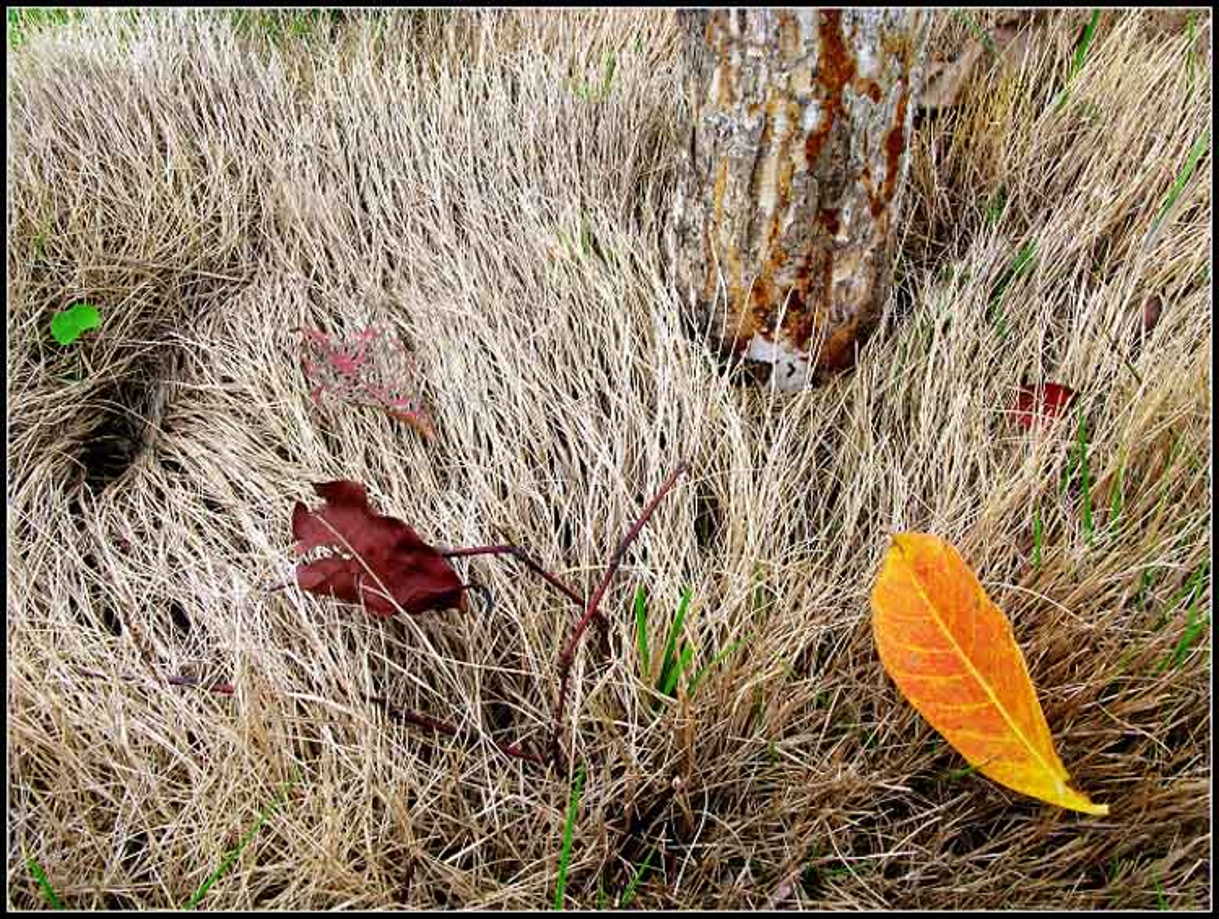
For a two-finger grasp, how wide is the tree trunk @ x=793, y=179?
115 mm.
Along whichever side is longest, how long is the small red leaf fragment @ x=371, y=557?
90 mm.
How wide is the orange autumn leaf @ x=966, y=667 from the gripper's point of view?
53 mm.
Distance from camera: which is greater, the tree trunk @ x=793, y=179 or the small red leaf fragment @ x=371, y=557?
The tree trunk.
